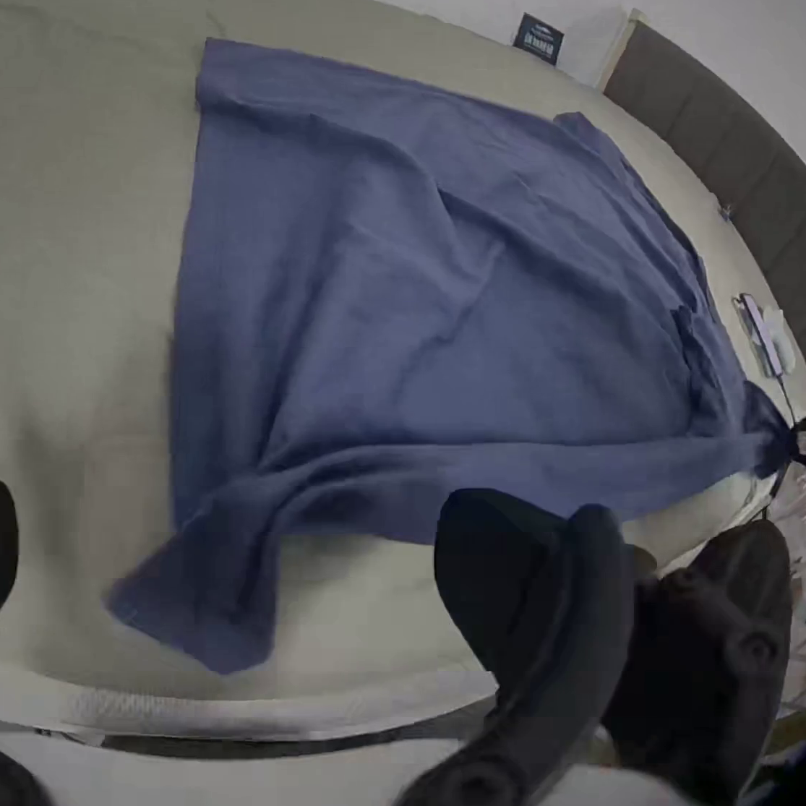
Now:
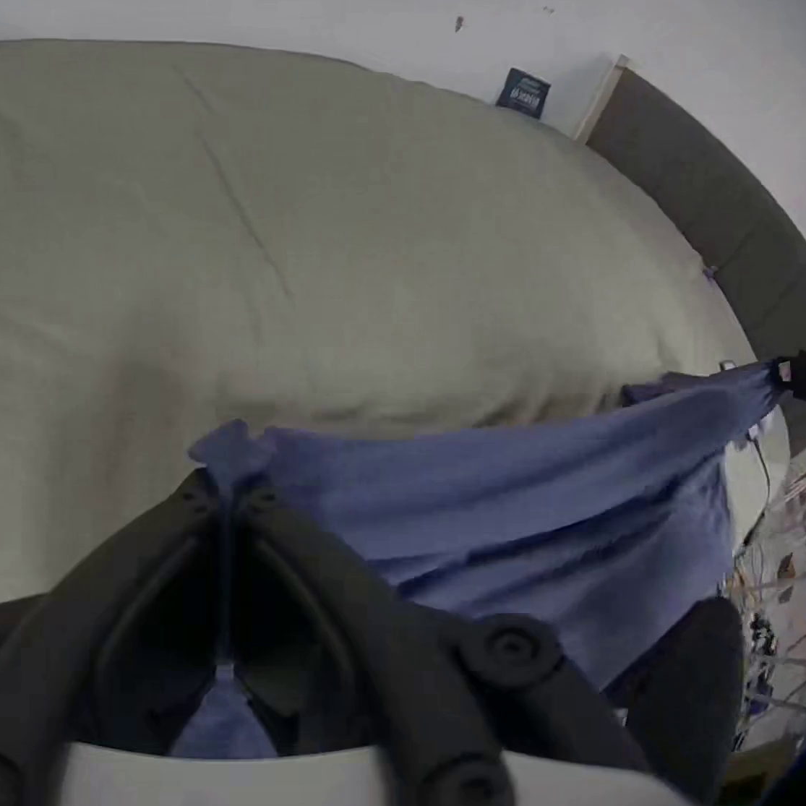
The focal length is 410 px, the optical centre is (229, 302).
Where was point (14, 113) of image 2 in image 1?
[38, 6]
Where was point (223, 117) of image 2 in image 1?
[230, 9]
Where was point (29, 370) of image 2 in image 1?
[23, 137]
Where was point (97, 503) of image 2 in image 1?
[62, 221]
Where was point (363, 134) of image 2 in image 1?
[365, 32]
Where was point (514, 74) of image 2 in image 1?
[527, 19]
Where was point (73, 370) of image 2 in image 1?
[64, 135]
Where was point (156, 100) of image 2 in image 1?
out of view
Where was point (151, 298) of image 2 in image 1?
[146, 96]
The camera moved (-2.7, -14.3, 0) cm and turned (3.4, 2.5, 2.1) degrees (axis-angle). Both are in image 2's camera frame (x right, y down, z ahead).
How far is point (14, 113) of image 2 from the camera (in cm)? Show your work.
Same point in image 1: (38, 6)
Lens distortion: too large to triangulate
Estimated depth ≈ 47.3 cm
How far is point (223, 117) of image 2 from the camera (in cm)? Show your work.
Same point in image 1: (230, 9)
Lens distortion: too large to triangulate
Estimated depth ≈ 51.7 cm
